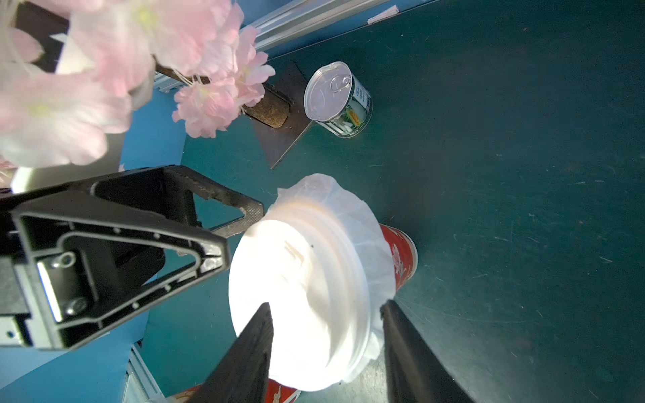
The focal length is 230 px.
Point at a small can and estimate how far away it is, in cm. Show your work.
Pixel: (337, 98)
Opposite edges: (310, 79), (369, 118)
Size in pixels = sqrt((369 - 310)^2 + (118 - 79)^2) = 71 px
Actual size ≈ 9.6 cm
Distance from the camera = focal length * actual size / size in pixels = 230 * 9.6 / 71 = 31.1 cm
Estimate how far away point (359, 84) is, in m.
0.295
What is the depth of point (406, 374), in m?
0.070
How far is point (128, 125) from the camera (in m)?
0.093
